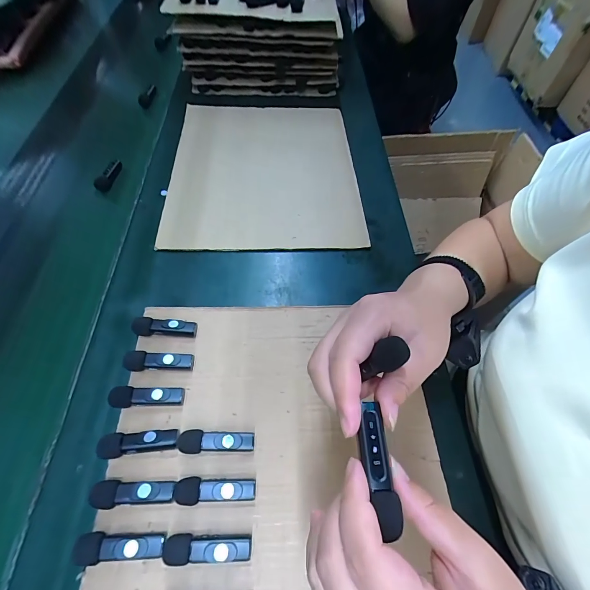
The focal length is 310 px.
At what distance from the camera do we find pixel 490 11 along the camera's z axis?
165.2 centimetres

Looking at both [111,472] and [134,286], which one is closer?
[111,472]

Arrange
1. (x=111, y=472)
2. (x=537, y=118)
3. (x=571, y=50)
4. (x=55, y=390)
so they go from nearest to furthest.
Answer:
(x=111, y=472)
(x=55, y=390)
(x=571, y=50)
(x=537, y=118)

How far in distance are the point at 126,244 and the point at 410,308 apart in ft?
1.307

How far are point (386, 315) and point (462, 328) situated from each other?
0.465 ft

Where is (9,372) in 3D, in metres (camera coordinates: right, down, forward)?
(-0.333, 0.091, 0.361)

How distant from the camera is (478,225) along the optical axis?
0.356m

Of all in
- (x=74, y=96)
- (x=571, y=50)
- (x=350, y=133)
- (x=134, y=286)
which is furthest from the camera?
(x=571, y=50)

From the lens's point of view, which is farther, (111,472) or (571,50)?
(571,50)

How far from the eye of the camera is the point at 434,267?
0.288 m

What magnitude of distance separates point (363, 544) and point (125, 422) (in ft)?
0.783

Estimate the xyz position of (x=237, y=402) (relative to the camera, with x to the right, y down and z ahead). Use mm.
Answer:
(-56, 105, 301)

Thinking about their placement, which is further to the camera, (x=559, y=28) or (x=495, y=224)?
(x=559, y=28)

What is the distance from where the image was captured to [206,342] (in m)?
0.330

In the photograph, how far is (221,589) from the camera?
0.765 feet

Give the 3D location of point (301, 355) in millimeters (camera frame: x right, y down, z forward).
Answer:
(7, 65, 330)

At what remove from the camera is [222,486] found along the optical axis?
25.1 cm

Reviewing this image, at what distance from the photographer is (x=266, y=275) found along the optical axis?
0.408 metres

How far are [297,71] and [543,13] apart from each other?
4.803 ft

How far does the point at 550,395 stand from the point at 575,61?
1.703 m

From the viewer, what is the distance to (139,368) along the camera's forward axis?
11.96 inches

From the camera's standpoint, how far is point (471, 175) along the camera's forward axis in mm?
737

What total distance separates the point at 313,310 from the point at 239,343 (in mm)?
91
